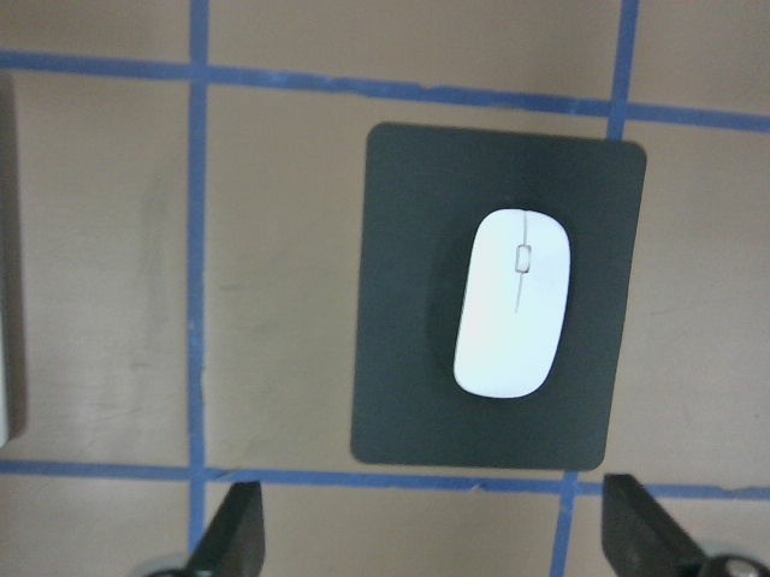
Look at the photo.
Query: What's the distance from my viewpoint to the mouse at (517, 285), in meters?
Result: 0.307 m.
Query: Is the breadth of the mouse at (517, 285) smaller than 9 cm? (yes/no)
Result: Yes.
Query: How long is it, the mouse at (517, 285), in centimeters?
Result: 10.9 cm.
